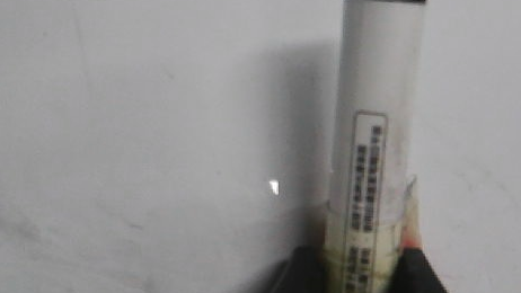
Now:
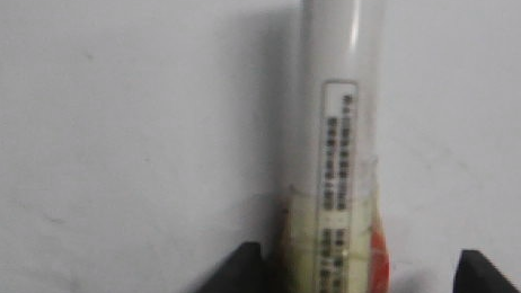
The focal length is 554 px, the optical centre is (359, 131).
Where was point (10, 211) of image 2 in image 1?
[97, 216]
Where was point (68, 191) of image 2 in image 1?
[148, 199]
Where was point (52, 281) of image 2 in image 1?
[129, 281]
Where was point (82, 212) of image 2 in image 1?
[159, 219]
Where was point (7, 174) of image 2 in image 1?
[96, 182]
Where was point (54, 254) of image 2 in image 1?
[133, 256]
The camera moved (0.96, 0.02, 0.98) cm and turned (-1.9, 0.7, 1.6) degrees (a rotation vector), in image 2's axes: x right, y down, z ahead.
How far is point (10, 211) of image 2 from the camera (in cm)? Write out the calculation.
Match in image 1: (97, 216)
Lens distortion: small
With the camera's turn undone = (97, 216) rotated by (1.9, -0.7, -1.6) degrees = (92, 205)
Disparity in x = 92 − 10 = 82 px
Pixels from centre = 92 − 359 = -267 px
Depth = (focal length × move right − pixels from centre × move ahead) / disparity = (554 × 0.96 − (-267) × 0.98) / 82 = (531.84 − (-261.66)) / 82 = 793.5 / 82 = 9.7 cm
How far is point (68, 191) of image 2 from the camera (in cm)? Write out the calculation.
Match in image 1: (148, 199)
Lens distortion: small
With the camera's turn undone = (148, 199) rotated by (1.9, -0.7, -1.6) degrees = (143, 187)
Disparity in x = 143 − 68 = 75 px
Pixels from centre = 143 − 359 = -216 px
Depth = (focal length × move right − pixels from centre × move ahead) / disparity = (554 × 0.96 − (-216) × 0.98) / 75 = (531.84 − (-211.68)) / 75 = 743.52 / 75 = 9.9 cm
